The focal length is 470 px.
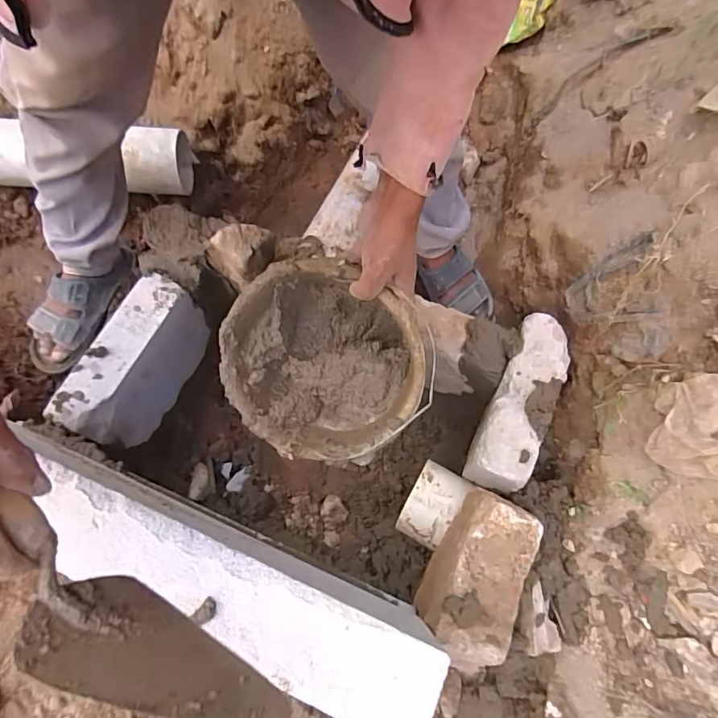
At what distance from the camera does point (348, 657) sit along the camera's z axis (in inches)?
14.77

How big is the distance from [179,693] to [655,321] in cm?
65.0

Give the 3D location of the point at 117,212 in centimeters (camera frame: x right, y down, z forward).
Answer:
(-39.5, -24.0, 77.3)

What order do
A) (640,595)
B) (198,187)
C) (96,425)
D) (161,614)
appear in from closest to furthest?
(161,614) → (640,595) → (96,425) → (198,187)

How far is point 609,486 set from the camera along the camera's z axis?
61.4cm

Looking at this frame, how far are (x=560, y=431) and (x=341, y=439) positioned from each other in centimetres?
40.0

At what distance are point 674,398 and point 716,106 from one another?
1.274ft

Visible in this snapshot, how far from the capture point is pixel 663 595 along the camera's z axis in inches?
22.47

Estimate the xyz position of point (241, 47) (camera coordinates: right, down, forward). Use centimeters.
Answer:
(-21.9, -58.2, 88.7)

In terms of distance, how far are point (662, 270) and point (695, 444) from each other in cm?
22.7

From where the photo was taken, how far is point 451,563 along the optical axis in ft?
1.81

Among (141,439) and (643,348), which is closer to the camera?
(643,348)

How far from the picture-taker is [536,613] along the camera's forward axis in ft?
1.78

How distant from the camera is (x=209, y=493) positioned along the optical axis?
0.82 metres

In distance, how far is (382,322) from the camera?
641 millimetres

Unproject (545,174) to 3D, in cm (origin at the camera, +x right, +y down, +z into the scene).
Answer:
(31.8, -31.5, 80.8)

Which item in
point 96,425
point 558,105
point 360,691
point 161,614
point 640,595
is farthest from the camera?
point 558,105

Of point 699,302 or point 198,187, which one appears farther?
point 198,187

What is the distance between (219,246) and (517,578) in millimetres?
611

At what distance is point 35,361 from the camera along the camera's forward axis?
824 millimetres

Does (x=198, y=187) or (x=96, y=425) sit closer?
(x=96, y=425)

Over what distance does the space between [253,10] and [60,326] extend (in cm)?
67.3

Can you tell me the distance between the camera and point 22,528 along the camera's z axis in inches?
11.02
